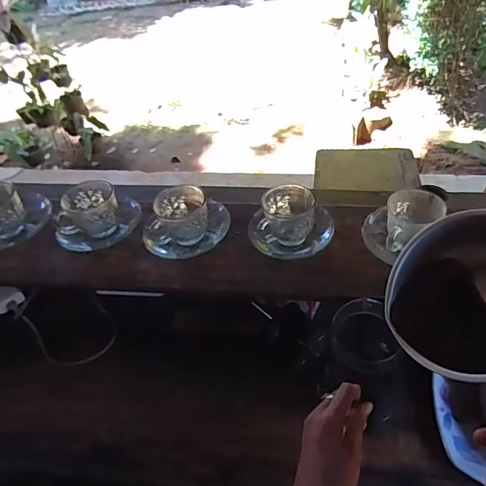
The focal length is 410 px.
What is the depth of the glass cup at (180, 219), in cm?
65.8
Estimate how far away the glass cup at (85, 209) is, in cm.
68.8
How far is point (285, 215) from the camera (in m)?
0.616
